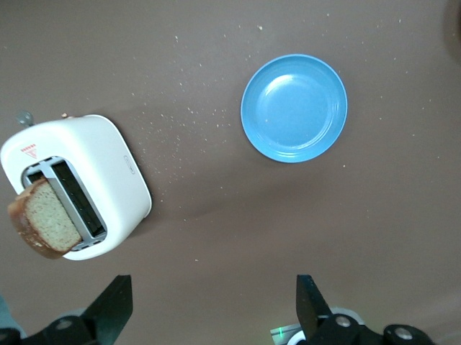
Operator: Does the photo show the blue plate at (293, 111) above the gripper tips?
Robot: Yes
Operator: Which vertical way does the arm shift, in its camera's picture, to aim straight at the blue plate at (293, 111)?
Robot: Up
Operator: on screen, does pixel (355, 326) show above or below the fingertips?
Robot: Below
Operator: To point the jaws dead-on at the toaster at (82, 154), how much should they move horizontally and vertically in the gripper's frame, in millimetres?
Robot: 213 millimeters left; 72 millimeters up
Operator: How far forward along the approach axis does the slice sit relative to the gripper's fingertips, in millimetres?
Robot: 212 millimeters
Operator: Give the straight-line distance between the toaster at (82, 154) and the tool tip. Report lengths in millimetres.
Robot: 338 millimeters
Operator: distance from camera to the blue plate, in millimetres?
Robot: 534 millimeters
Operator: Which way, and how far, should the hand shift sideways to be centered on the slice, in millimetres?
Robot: 254 millimeters left
